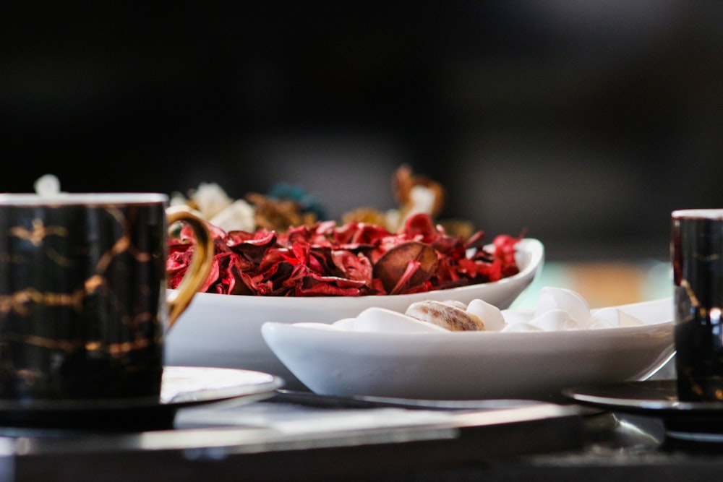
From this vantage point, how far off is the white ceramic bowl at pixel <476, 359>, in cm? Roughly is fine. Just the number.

53

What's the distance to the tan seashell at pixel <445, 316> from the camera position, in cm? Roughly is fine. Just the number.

56

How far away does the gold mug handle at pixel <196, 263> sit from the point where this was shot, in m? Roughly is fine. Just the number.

0.53

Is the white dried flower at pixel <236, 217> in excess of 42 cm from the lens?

yes

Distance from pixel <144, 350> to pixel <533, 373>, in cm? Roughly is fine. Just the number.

14

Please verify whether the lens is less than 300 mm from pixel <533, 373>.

no

